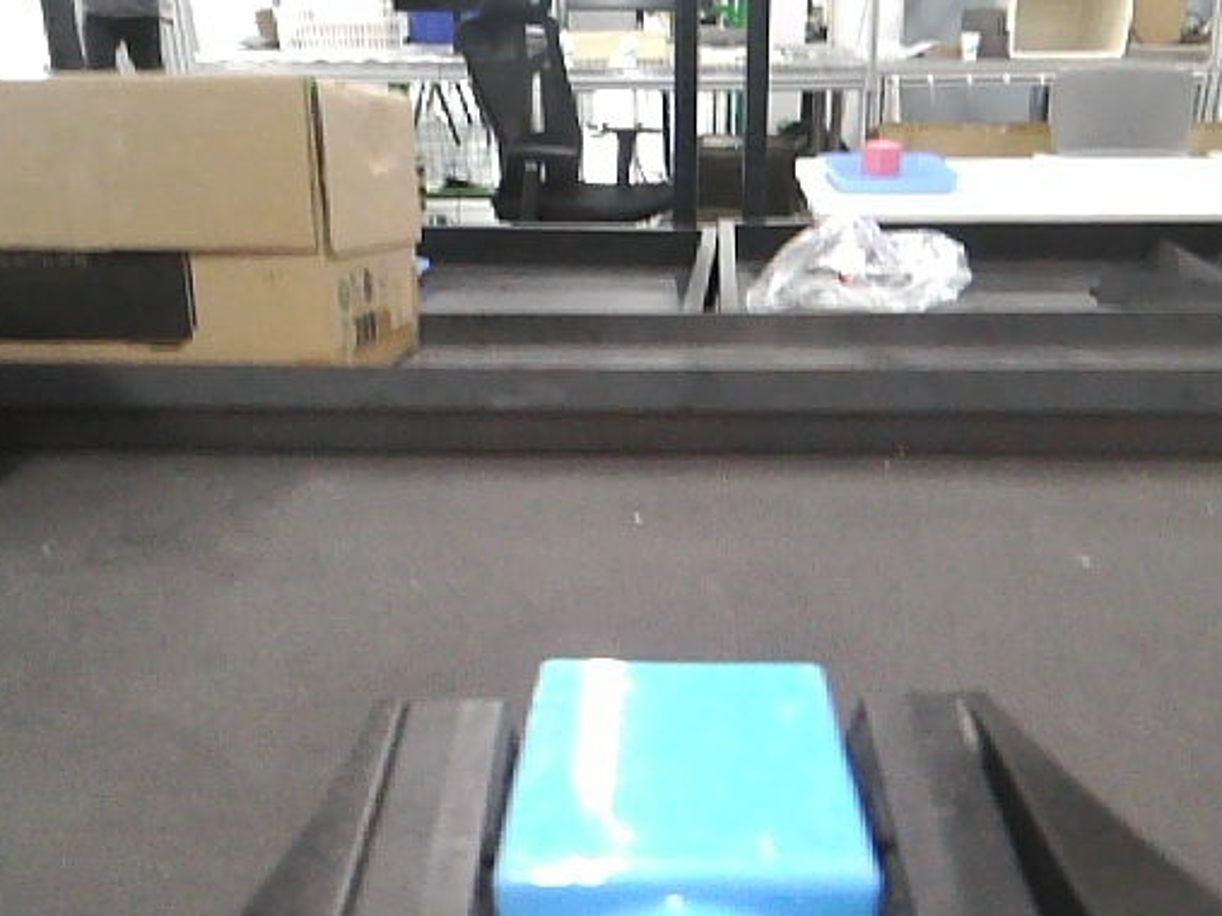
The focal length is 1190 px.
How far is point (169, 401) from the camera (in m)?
0.92
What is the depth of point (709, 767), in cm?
9.8
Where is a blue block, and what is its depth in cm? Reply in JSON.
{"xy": [690, 878], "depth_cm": 8.7}
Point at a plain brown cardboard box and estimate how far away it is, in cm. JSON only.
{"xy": [268, 307], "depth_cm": 91.7}
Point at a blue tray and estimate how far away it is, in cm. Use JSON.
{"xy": [926, 174], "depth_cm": 218.9}
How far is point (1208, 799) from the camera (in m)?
0.55
